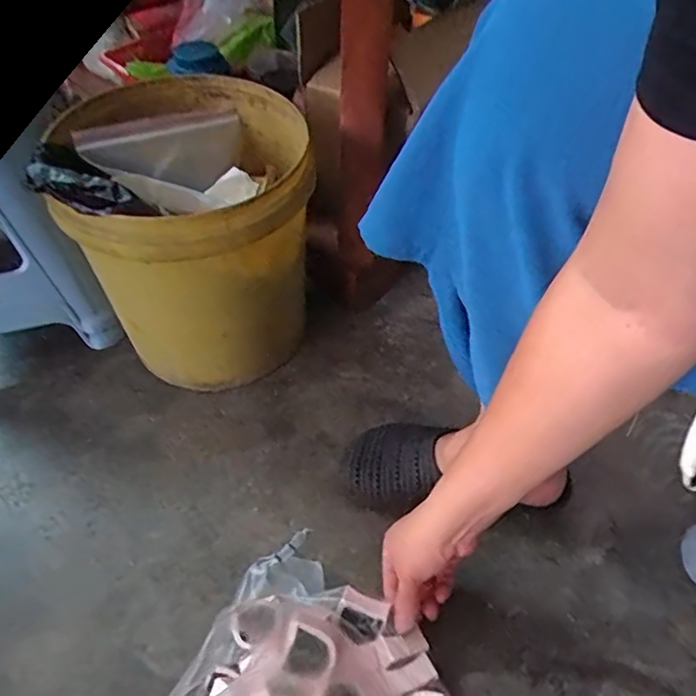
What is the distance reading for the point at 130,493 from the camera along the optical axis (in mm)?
637

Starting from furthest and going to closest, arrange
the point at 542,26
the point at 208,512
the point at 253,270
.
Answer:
the point at 208,512 > the point at 253,270 > the point at 542,26

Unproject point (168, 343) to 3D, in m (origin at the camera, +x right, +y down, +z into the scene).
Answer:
(-0.211, -0.006, 0.662)

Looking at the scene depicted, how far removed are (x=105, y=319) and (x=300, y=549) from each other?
390 mm

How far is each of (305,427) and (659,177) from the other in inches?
20.38

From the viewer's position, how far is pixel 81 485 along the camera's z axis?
2.096 ft

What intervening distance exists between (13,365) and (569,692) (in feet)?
2.418

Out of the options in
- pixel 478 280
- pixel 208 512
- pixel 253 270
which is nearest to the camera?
pixel 478 280

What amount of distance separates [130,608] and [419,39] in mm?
691

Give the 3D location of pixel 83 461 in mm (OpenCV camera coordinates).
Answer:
(-308, 132, 654)

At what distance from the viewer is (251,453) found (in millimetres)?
678

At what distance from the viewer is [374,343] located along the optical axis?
79.5cm

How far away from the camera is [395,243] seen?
52.8 cm

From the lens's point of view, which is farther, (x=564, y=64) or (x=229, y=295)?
(x=229, y=295)

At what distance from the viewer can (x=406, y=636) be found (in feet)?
1.665

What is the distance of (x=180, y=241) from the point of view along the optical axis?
507mm

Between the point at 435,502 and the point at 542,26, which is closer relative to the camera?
the point at 542,26

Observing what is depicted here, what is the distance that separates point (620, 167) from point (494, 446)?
21.0 cm

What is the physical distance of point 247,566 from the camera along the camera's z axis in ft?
1.947

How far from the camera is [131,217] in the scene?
19.67 inches

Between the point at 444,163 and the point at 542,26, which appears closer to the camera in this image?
the point at 542,26

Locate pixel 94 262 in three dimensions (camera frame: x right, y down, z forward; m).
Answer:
(-0.262, -0.088, 0.580)

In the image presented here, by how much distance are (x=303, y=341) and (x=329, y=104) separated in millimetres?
303
